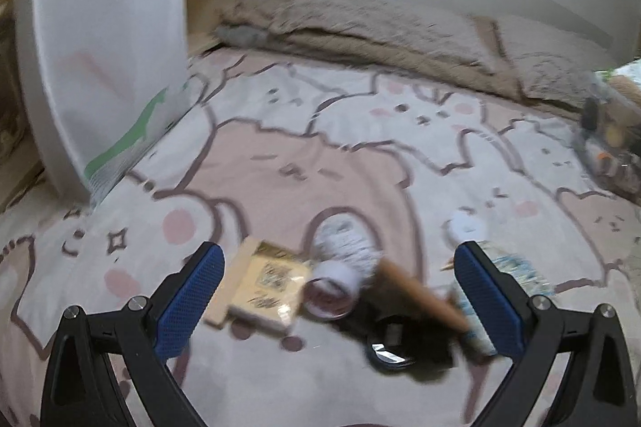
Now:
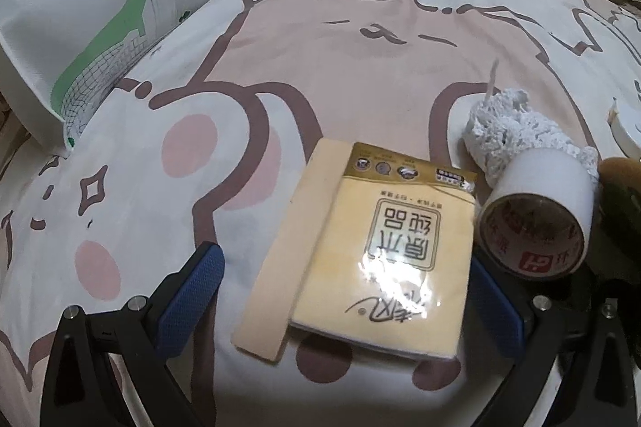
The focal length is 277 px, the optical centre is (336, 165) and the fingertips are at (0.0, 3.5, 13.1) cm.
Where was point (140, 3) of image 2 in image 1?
[146, 118]
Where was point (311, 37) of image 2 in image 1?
[251, 169]
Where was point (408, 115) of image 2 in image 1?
[295, 226]
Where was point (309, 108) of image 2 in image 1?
[245, 217]
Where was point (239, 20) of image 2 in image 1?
[207, 146]
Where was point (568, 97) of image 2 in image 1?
[410, 212]
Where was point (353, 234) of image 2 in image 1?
[253, 276]
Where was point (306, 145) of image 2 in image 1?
[241, 237]
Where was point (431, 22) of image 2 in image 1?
[330, 159]
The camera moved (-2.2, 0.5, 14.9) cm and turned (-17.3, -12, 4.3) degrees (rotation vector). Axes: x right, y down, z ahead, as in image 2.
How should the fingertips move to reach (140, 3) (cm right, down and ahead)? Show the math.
Match in image 1: (146, 118)
Lens distortion: too large to triangulate
Depth ≈ 16.4 cm
Right of the camera ≈ -17.2 cm
Down from the camera ≈ -14.3 cm
From the fingertips = (right, down, depth) - fingertips = (-17.2, -14.3, 16.4) - (0.0, 3.5, 13.1) = (-17.2, -17.8, 3.3) cm
Between the fingers? no
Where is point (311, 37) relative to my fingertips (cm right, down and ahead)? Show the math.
Match in image 1: (251, 169)
Lens distortion: too large to triangulate
Depth ≈ 19.8 cm
Right of the camera ≈ -1.9 cm
Down from the camera ≈ -10.0 cm
From the fingertips = (right, down, depth) - fingertips = (-1.9, -10.0, 19.8) - (0.0, 3.5, 13.1) = (-1.9, -13.5, 6.7) cm
Between the fingers? no
